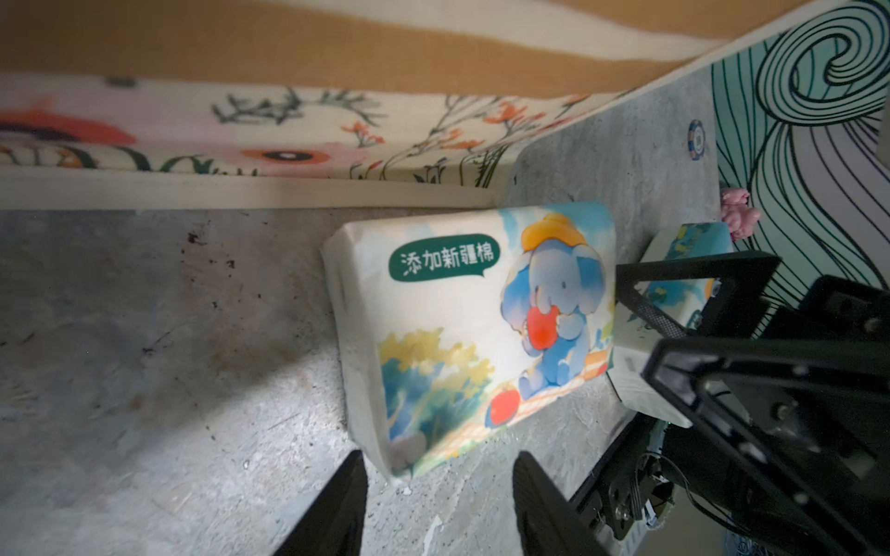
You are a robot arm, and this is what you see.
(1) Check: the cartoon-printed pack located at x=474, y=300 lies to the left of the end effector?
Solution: no
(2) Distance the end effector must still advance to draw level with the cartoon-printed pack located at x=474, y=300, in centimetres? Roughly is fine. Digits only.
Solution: 4
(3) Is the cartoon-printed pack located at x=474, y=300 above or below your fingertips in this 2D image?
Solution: above
